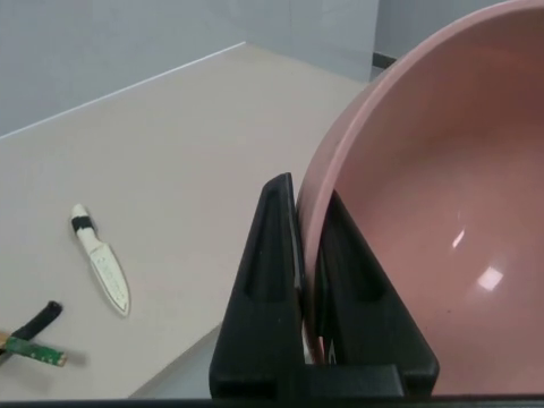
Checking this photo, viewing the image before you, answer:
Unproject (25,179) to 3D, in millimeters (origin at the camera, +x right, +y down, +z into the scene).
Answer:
(-395, -39, 581)

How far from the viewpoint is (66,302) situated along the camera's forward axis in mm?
396

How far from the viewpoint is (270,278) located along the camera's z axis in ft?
0.25

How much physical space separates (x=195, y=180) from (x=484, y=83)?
471 mm

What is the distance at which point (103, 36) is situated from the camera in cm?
71.3

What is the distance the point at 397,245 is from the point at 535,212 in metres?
0.06

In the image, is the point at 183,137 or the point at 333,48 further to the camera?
the point at 333,48

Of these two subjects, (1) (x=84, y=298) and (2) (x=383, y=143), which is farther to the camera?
(1) (x=84, y=298)

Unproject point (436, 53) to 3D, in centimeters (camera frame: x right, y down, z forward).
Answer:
(4.7, -4.3, 10.6)

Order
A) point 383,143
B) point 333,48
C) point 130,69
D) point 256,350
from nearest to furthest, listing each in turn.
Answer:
point 256,350
point 383,143
point 130,69
point 333,48

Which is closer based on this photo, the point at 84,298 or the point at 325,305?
the point at 325,305

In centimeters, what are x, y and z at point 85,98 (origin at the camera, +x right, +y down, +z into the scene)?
(-38.0, -21.6, 74.3)

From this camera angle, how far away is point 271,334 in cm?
6.6

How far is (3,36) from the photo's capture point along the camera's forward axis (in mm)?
606

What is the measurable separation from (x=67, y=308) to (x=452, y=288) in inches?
15.21

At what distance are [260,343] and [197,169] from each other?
53.6 centimetres

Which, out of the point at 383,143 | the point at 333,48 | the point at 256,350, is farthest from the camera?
the point at 333,48

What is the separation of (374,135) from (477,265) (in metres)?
0.08

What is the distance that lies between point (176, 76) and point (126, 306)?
0.60m

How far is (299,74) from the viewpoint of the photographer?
86.5 centimetres

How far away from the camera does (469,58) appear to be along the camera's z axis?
0.12 metres

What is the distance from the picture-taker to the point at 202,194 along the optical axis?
0.53m

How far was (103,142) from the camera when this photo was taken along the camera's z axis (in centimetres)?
65.9
